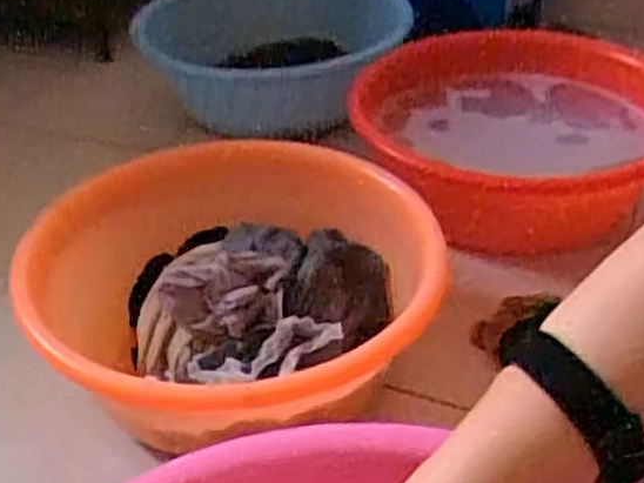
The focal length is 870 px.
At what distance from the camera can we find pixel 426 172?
2.850 ft

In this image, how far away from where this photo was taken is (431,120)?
3.482ft

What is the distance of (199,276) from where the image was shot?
2.403 feet

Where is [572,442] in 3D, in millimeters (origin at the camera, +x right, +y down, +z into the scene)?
(108, 88, 383)

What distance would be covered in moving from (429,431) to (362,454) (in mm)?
44

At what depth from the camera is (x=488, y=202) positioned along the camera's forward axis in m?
0.91

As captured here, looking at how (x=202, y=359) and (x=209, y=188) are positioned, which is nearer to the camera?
(x=202, y=359)

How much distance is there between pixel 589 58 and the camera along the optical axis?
1.15m

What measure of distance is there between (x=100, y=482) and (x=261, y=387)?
0.646ft

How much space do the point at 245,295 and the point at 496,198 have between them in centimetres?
30.5

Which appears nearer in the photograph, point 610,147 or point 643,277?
point 643,277

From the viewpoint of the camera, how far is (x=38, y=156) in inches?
51.93

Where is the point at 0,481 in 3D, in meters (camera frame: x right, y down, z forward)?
(-0.276, 0.205, 0.710)

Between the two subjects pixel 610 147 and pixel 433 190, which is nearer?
pixel 433 190

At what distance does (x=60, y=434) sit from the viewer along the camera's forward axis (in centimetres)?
76.0

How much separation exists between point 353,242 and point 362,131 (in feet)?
0.78

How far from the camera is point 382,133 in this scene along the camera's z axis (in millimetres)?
1031

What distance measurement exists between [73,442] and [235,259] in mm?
222

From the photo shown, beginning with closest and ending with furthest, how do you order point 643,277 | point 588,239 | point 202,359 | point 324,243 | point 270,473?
point 643,277 < point 270,473 < point 202,359 < point 324,243 < point 588,239

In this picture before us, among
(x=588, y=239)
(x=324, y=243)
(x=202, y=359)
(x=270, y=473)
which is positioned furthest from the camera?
(x=588, y=239)

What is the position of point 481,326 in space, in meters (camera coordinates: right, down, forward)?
(0.148, 0.081, 0.834)

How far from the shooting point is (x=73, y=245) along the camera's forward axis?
853 mm

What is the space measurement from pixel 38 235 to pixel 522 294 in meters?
0.47
